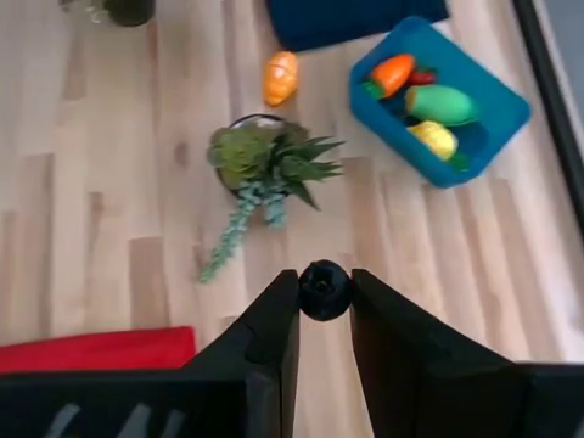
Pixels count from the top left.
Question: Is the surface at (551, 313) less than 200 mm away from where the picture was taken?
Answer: Nope.

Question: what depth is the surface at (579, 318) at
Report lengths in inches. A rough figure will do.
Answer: Roughly 18 in from the viewpoint.

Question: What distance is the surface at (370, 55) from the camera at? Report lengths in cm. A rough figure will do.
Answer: I'd say 46 cm.

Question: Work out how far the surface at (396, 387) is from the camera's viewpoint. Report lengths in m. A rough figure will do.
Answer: Approximately 0.07 m.

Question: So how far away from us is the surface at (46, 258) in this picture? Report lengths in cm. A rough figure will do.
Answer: Around 45 cm.

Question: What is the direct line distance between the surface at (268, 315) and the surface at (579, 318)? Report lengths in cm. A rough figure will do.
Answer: roughly 52 cm

